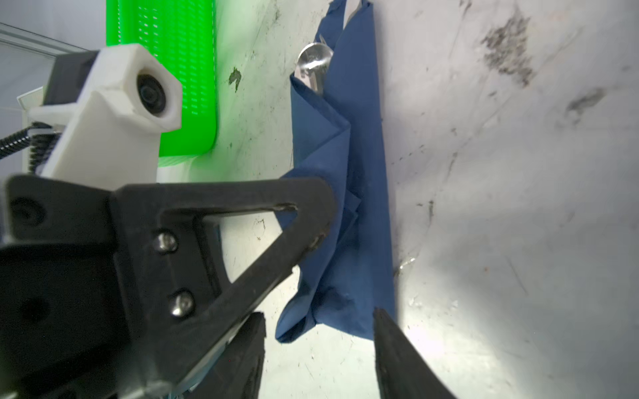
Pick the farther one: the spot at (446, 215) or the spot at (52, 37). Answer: The spot at (52, 37)
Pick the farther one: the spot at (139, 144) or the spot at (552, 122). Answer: The spot at (139, 144)
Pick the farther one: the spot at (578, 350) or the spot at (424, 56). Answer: The spot at (424, 56)
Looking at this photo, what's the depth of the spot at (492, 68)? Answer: 9.6 cm
